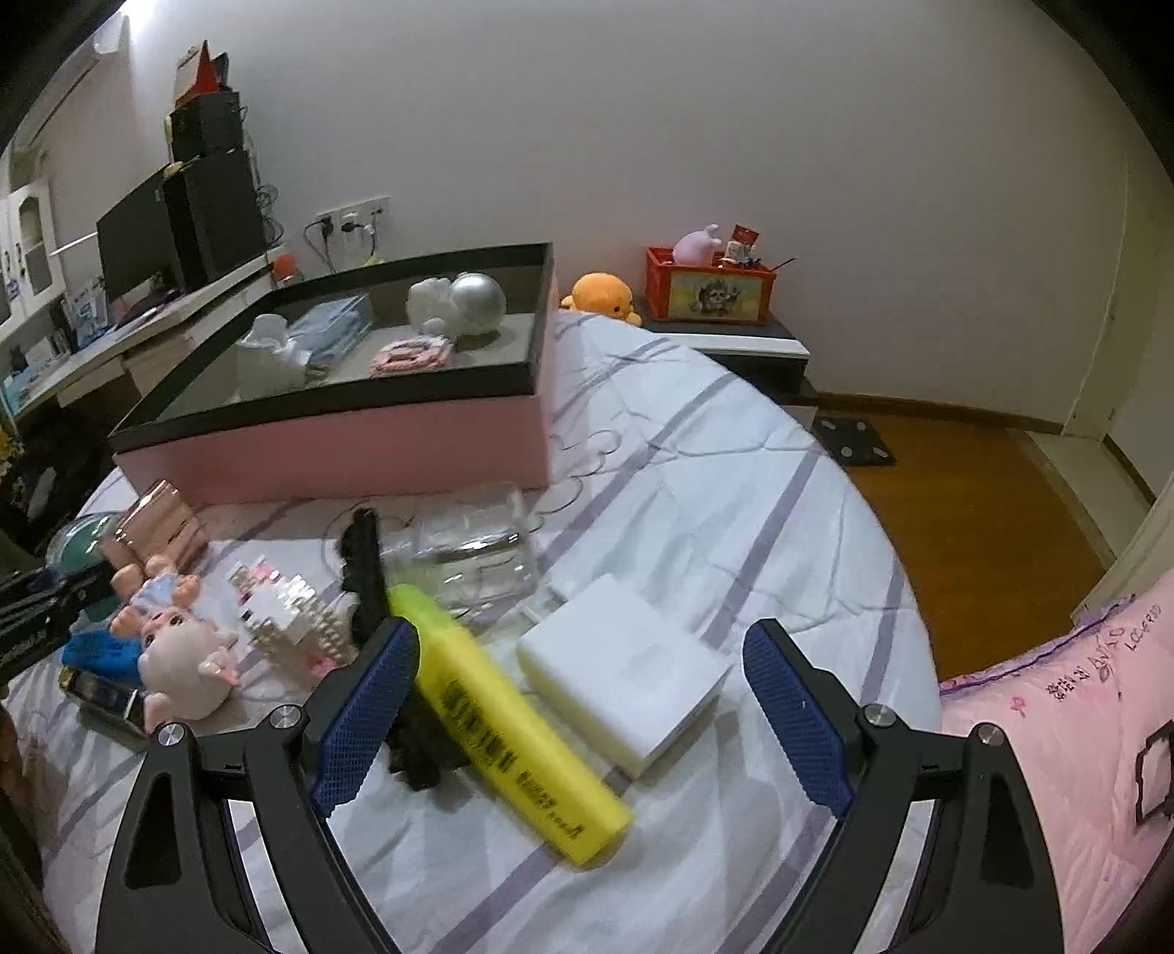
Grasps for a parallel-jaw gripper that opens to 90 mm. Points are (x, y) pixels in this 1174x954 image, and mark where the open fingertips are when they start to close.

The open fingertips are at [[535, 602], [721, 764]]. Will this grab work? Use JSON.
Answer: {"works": true}

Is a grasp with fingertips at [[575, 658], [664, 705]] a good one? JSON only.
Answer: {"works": false, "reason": "too_narrow"}

